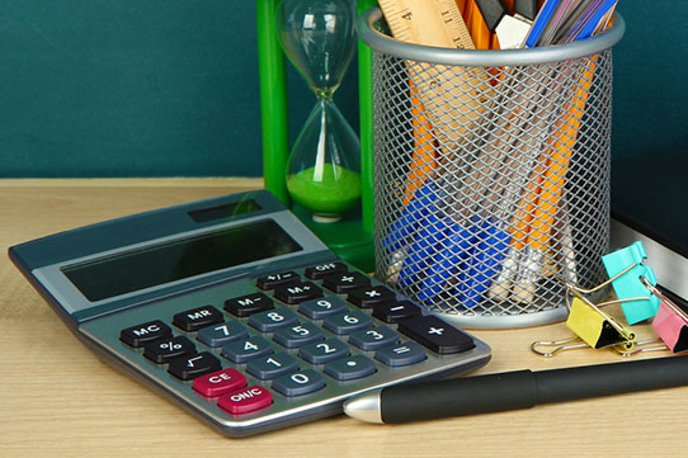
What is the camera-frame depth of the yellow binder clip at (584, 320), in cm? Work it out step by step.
Opposite edges: (531, 343), (638, 343)
Actual size across the view ≈ 3.5 cm
Apparent size = 638 − 531 = 107 px
Focal length ≈ 2980 px
Distance = focal length × actual size / apparent size = 2980 × 3.5 / 107 = 97.5 cm
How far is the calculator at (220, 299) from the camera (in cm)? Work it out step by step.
Opposite edges: (10, 248), (488, 359)
Actual size across the view ≈ 15.8 cm
Apparent size = √((488 − 10)² + (359 − 248)²) = 491 px
Distance = focal length × actual size / apparent size = 2980 × 15.8 / 491 = 95.9 cm
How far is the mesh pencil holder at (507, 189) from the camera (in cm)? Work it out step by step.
Opposite edges: (491, 50), (491, 328)
Actual size across the view ≈ 9.2 cm
Apparent size = 328 − 50 = 278 px
Distance = focal length × actual size / apparent size = 2980 × 9.2 / 278 = 98.6 cm
